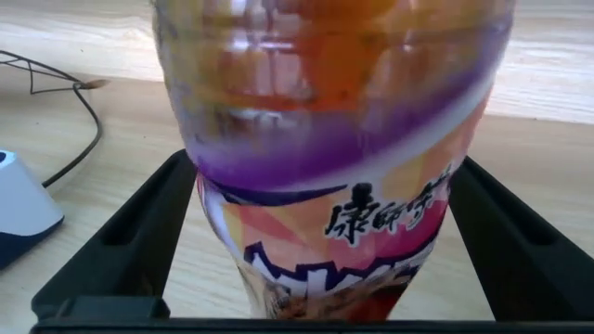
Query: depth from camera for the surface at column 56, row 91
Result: approximately 50.7 centimetres
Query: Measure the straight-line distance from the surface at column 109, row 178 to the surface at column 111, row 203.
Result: approximately 4.5 centimetres
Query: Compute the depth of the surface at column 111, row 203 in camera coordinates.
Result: approximately 27.0 centimetres
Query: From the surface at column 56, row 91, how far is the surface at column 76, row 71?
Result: approximately 8.1 centimetres
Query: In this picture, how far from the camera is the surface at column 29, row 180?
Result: approximately 22.1 centimetres
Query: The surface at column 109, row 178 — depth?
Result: approximately 30.3 centimetres
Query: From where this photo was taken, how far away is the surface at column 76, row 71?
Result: approximately 56.8 centimetres
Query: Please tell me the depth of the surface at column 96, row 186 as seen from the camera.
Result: approximately 29.5 centimetres
